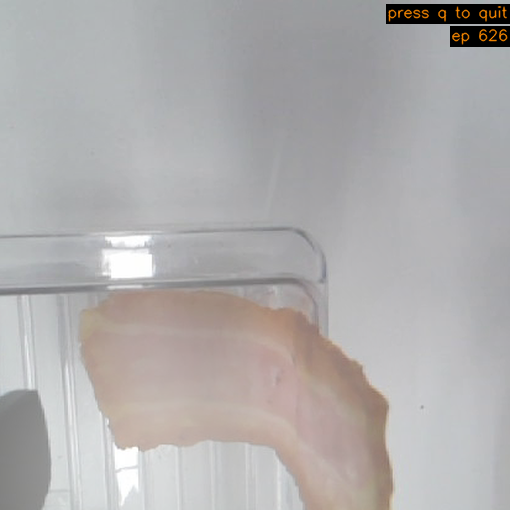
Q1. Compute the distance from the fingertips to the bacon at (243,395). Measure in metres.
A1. About 0.067 meters.

